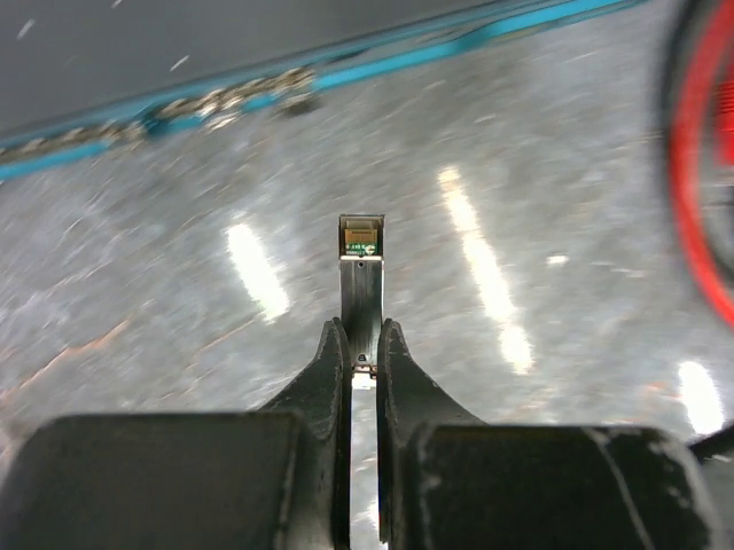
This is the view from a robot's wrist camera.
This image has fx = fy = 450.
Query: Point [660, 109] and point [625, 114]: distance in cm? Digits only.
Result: 1.5
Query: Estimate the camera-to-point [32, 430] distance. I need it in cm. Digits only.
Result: 20.4
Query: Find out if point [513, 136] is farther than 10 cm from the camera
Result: yes
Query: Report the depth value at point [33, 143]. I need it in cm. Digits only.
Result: 17.1
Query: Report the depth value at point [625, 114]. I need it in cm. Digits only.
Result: 20.0
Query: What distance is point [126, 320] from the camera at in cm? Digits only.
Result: 19.9
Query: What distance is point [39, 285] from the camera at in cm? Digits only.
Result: 19.2
